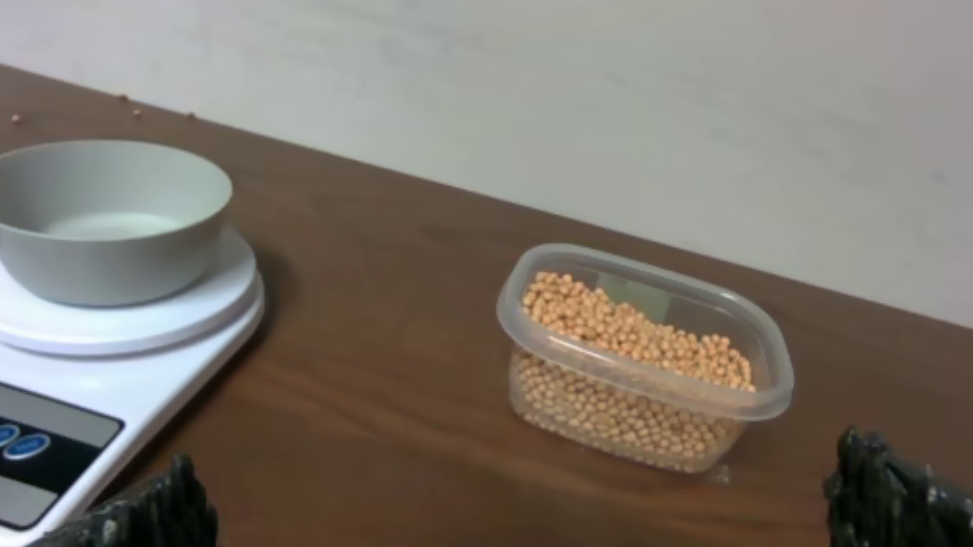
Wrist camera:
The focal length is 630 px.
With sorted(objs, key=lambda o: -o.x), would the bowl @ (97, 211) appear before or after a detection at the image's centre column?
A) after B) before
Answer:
A
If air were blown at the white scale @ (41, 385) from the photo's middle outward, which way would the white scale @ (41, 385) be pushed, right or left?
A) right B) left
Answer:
B
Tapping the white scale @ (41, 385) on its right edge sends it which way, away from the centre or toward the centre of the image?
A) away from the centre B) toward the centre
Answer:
A
